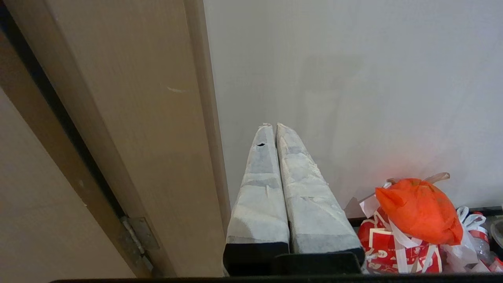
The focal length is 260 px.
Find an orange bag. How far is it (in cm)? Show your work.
Location: (418, 207)
Opposite edges: (389, 216), (454, 208)
Size in the image = √((454 − 389)² + (216 − 208)²) = 65 px
Physical size ≈ 18.7 cm
Distance = focal length × physical size ÷ size in the image = 260 × 18.7 ÷ 65 = 74.8 cm
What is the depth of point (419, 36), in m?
0.549
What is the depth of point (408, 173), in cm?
83.1
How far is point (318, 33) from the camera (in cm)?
53.1
